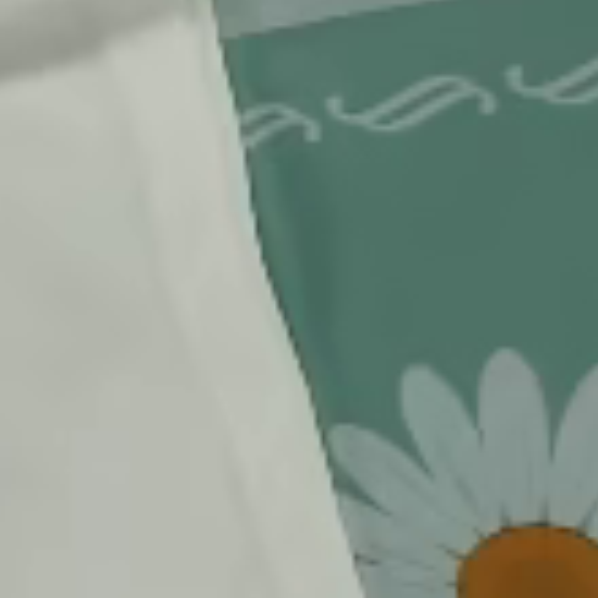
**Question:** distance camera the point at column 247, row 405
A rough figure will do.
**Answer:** roughly 29 centimeters

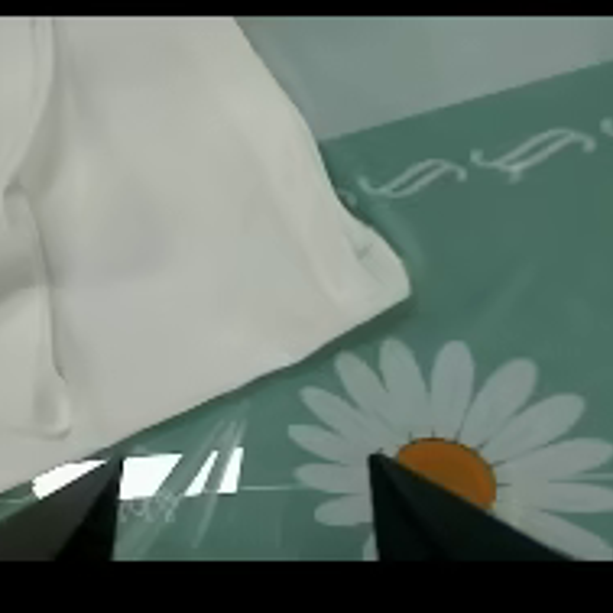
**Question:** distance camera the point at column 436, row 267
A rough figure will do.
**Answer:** roughly 25 centimeters

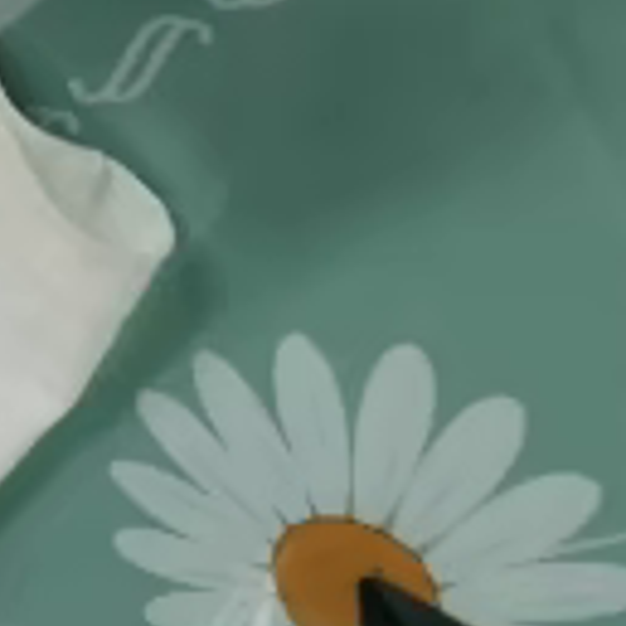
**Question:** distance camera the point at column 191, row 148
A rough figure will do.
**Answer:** roughly 21 centimeters

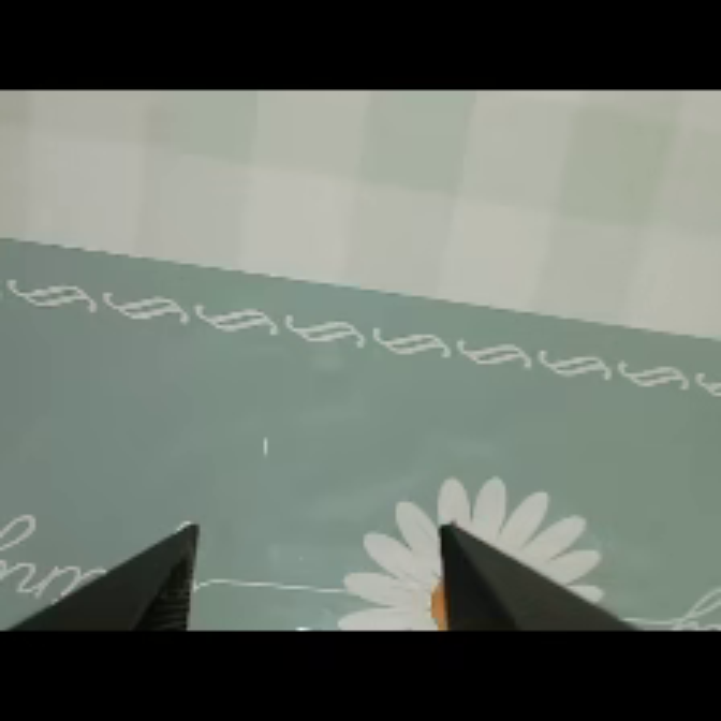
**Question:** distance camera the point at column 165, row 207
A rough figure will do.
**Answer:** roughly 28 centimeters

